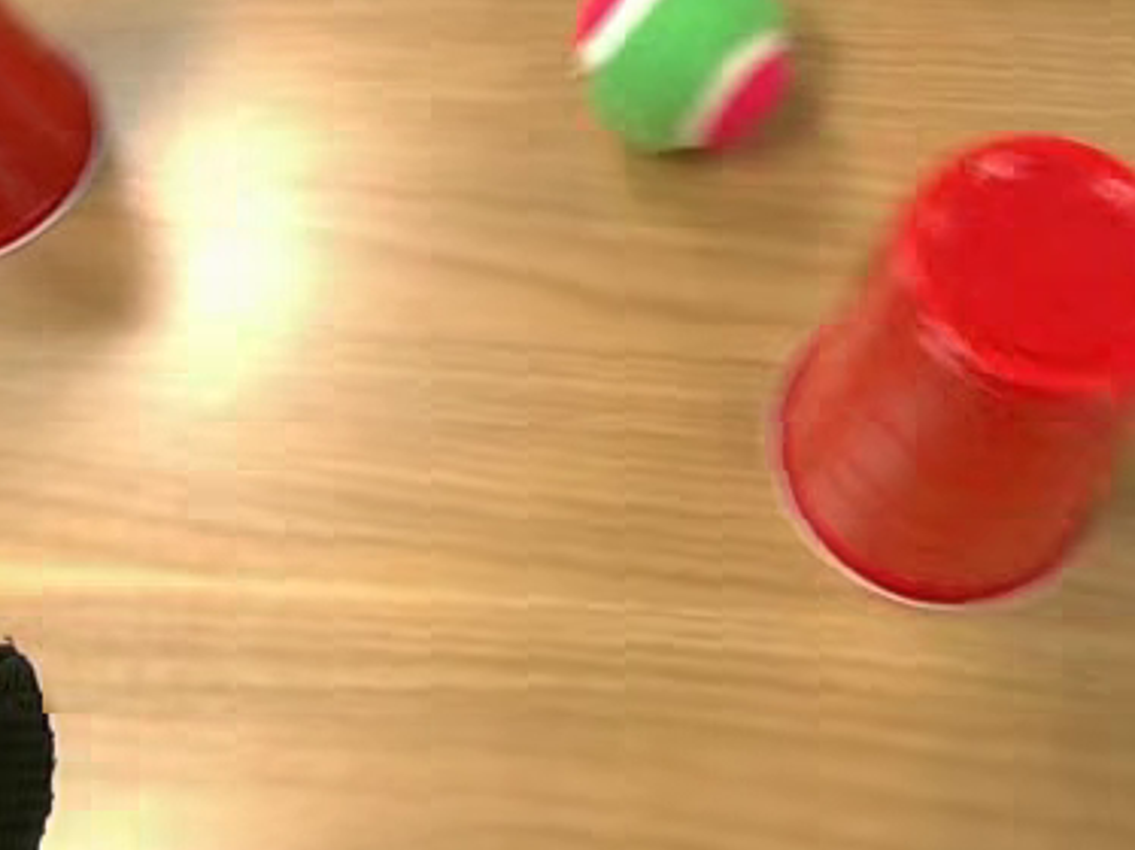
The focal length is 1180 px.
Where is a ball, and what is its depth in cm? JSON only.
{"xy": [681, 25], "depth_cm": 34.3}
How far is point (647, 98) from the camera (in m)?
0.35
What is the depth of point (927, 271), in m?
0.24
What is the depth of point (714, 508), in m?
0.34
